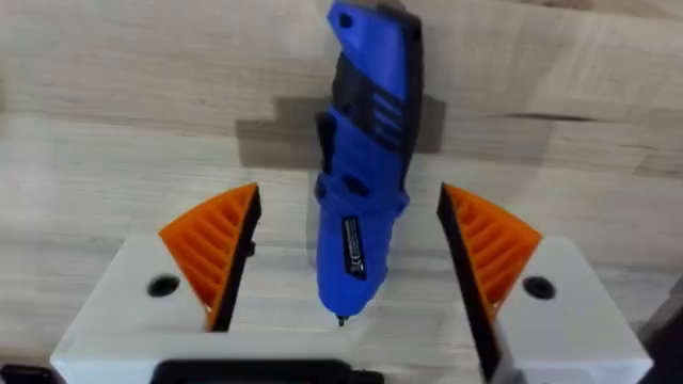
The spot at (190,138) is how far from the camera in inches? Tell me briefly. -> The camera is separated from the spot at (190,138) by 9.7 in.
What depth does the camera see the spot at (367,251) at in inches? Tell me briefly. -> Along the camera's viewing axis, the spot at (367,251) is 9.6 in out.
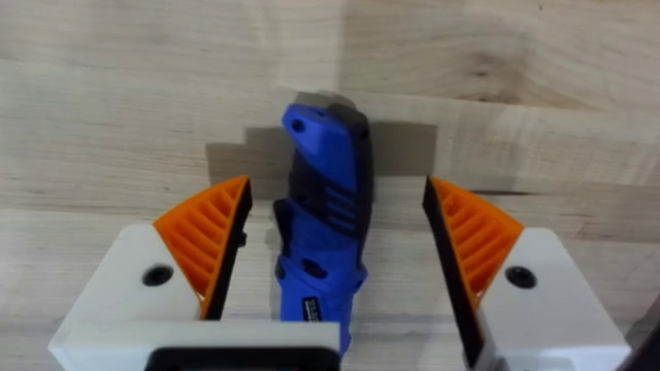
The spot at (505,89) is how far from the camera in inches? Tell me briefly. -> The camera is separated from the spot at (505,89) by 8.7 in.
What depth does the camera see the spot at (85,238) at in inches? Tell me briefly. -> Along the camera's viewing axis, the spot at (85,238) is 9.8 in out.
